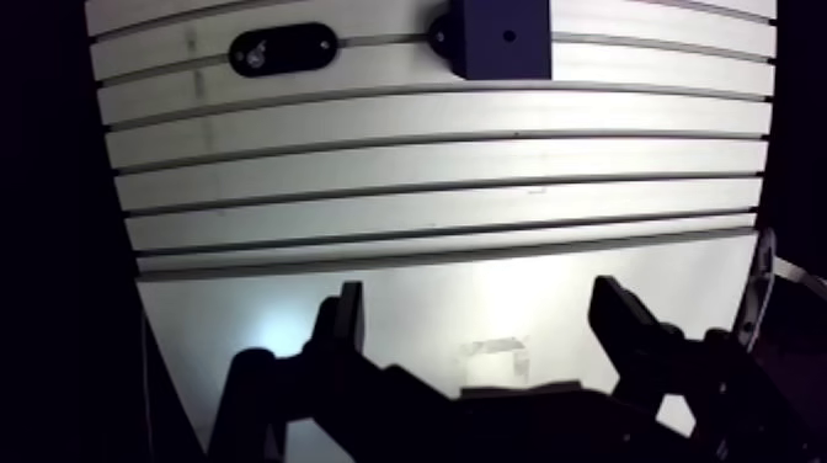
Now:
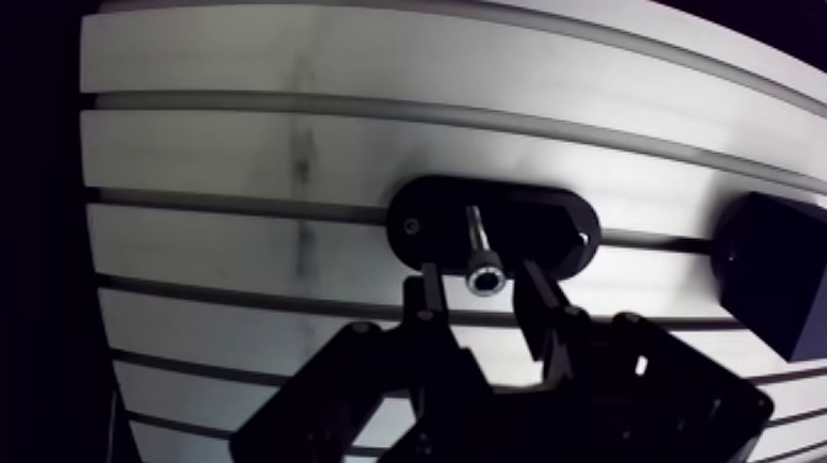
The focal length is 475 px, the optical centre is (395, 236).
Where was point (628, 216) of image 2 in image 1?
[360, 28]
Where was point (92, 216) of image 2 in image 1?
[100, 95]
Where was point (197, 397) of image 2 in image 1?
[159, 185]
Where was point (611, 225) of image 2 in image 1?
[350, 35]
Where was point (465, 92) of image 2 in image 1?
out of view
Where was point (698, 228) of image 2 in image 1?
[411, 27]
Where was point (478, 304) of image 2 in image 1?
[287, 92]
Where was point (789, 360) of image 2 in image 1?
[469, 78]
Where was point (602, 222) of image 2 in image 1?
[339, 34]
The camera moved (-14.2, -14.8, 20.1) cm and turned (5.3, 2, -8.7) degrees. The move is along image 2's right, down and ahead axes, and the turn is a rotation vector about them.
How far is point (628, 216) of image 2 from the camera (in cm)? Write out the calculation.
Match in image 1: (360, 28)
Lens distortion: too large to triangulate
Depth by eye ≈ 22.3 cm
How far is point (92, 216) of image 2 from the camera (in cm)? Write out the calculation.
Match in image 1: (100, 95)
Lens distortion: too large to triangulate
Depth by eye ≈ 21.8 cm
